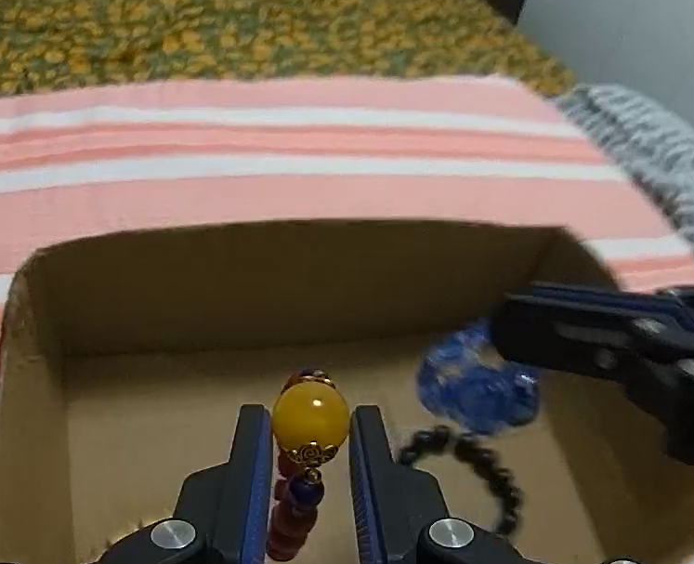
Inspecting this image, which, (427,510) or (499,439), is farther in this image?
(499,439)

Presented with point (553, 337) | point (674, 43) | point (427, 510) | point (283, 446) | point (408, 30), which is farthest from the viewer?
point (674, 43)

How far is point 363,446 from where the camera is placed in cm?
10.5

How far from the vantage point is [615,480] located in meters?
0.28

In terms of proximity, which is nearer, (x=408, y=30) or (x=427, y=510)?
(x=427, y=510)

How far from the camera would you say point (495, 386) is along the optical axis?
170 millimetres

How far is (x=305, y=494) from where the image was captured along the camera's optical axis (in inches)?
4.55

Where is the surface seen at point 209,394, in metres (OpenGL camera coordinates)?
(-0.072, -0.060, -0.294)

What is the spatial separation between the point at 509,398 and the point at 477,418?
14 millimetres

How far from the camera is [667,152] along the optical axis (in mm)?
848

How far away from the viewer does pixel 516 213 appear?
1.580ft

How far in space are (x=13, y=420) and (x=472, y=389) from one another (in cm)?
16.8

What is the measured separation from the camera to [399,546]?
76mm

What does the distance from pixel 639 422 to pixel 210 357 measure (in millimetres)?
237

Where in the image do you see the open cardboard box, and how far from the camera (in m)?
(32, 314), 0.224 m

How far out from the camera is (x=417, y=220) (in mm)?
279

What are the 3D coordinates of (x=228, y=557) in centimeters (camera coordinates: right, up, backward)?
(-1.6, -3.9, -7.3)

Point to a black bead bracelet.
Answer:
(478, 462)

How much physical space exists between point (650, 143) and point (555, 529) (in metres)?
0.81

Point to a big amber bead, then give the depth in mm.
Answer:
(308, 418), 116 mm
